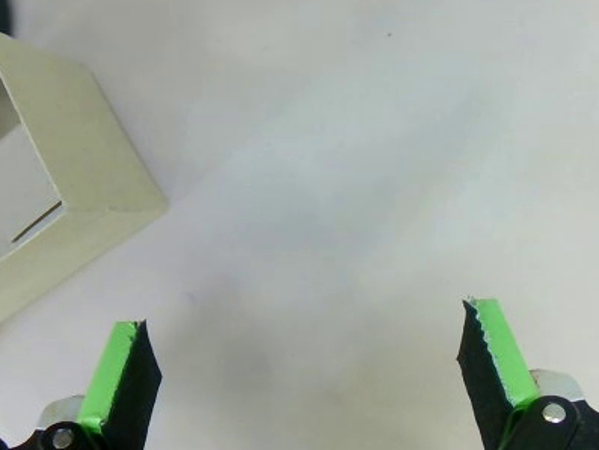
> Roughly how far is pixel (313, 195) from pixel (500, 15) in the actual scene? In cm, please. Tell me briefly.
Approximately 12.2 cm.
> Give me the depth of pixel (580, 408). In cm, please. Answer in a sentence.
It's roughly 9.9 cm from the lens.
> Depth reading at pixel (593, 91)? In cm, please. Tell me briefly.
Approximately 22.5 cm.
